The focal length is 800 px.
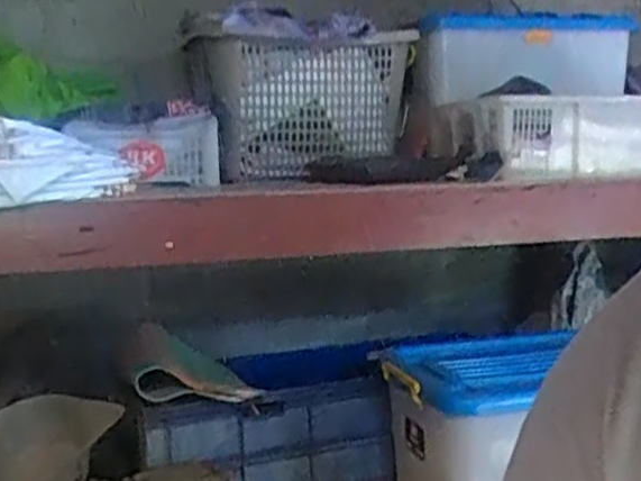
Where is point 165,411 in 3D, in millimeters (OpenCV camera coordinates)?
(-318, 352, 1636)

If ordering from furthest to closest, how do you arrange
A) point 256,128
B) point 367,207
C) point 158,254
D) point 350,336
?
point 350,336 > point 256,128 > point 367,207 > point 158,254

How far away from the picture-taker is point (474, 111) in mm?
1530

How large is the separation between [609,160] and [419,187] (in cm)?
38.6

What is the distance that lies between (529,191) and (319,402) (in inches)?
28.70

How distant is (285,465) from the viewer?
5.737 feet

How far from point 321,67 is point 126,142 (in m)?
0.41

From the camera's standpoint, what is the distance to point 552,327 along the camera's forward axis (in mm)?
1816

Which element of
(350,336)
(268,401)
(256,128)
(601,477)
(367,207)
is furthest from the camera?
(350,336)

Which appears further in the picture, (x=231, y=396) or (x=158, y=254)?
(x=231, y=396)

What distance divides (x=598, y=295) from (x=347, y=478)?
2.352ft

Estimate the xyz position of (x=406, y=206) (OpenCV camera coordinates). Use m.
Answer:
(0.148, -0.059, 1.365)

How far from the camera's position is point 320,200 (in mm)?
1323

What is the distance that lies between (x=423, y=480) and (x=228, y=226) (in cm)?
70.5

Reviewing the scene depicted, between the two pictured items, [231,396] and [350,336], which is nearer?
[231,396]

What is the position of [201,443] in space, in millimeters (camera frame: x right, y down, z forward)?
(-248, 422, 1660)

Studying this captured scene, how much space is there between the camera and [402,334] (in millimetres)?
2137

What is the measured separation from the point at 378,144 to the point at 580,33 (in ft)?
1.88

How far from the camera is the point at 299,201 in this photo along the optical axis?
1.29 metres

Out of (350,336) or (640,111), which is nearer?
(640,111)

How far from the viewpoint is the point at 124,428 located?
1.56 m

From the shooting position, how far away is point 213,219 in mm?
1230

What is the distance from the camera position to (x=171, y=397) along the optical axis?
1647 millimetres
